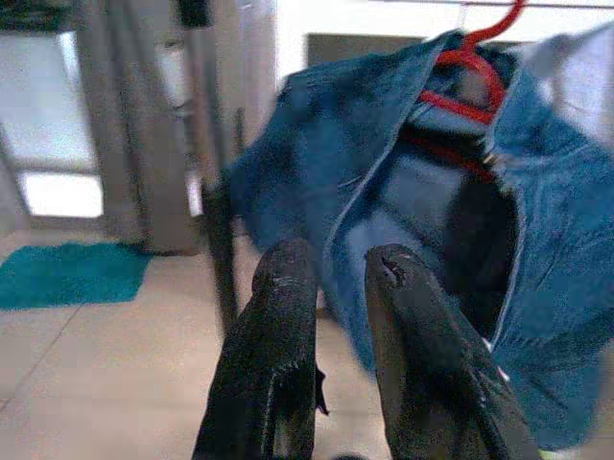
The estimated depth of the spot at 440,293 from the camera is 7.3 cm.
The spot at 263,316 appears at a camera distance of 6.8 cm.
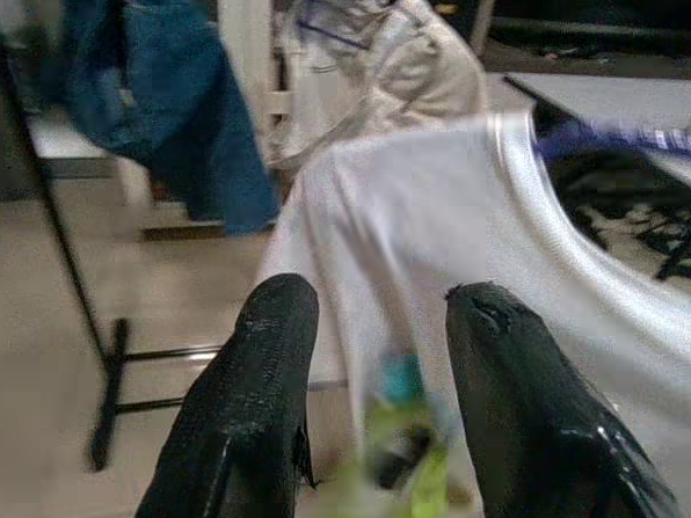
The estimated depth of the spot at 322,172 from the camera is 34.1 cm.
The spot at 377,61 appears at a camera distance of 69.3 cm.
